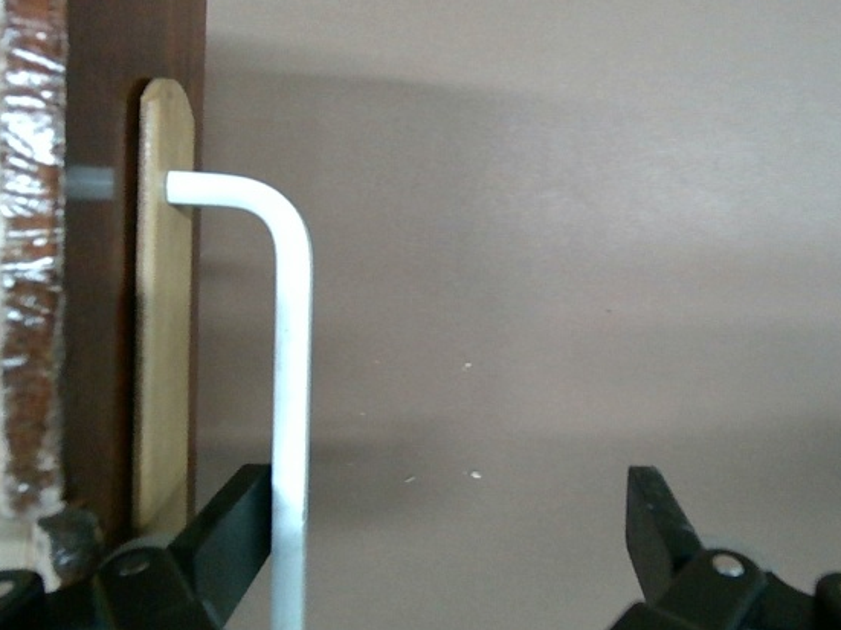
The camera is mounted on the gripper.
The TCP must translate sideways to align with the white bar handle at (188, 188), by 59 mm left.
